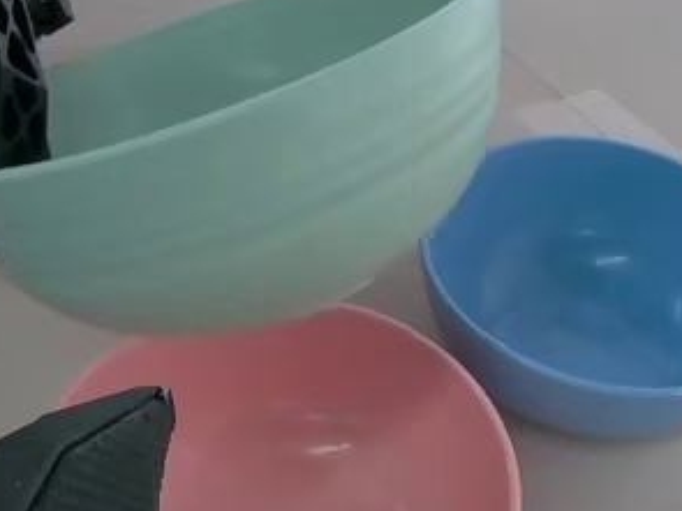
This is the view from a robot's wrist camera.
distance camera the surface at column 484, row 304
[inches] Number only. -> 14
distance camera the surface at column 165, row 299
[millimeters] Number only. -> 185
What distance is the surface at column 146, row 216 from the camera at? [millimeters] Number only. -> 170
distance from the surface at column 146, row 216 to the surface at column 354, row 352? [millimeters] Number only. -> 131
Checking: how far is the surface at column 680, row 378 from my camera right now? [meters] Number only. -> 0.33
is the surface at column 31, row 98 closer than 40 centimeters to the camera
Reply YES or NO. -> YES
